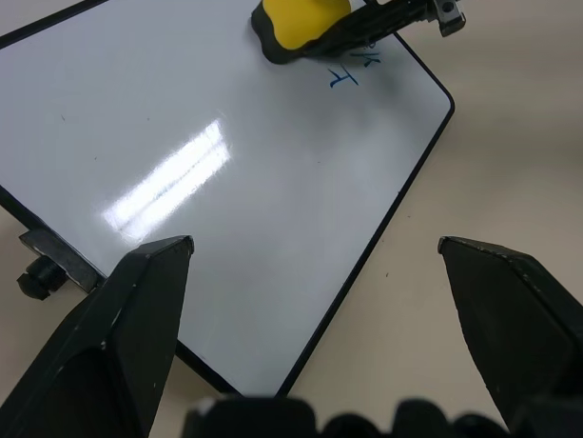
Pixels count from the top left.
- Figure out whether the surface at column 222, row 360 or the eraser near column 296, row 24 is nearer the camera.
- The surface at column 222, row 360
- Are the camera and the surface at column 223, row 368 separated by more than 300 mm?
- No
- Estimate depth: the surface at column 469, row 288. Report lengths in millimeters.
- 91 mm
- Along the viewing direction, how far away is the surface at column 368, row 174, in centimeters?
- 24.0 cm
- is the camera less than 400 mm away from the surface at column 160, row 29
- Yes
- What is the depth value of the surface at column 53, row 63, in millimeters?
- 168 mm
